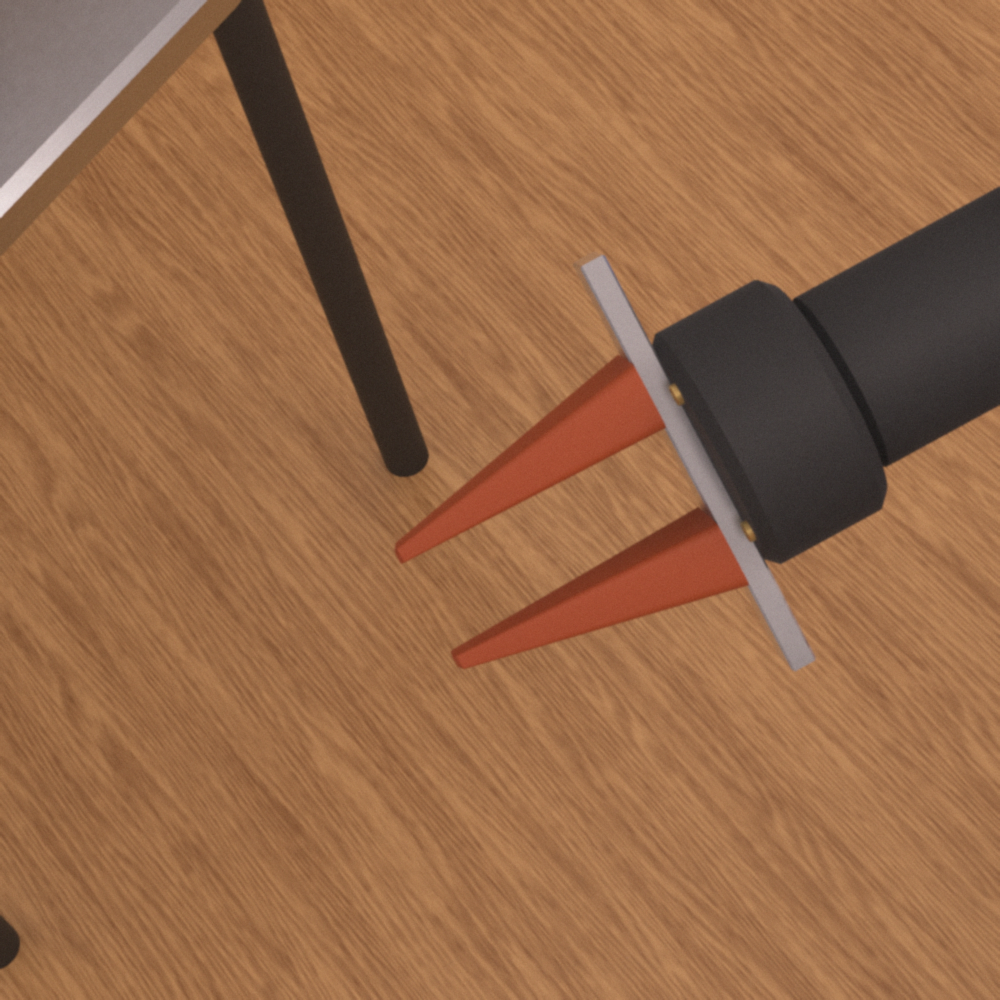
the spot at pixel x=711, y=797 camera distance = 135.9 centimetres.
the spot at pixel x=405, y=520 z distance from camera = 148.3 centimetres.
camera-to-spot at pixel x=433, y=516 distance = 53.5 centimetres.
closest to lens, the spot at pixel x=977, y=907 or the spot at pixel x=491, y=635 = The spot at pixel x=491, y=635.
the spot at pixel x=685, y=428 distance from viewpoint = 53.1 centimetres.
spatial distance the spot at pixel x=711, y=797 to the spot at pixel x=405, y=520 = 26.3 centimetres.
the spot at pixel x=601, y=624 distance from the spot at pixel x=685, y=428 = 4.7 centimetres.
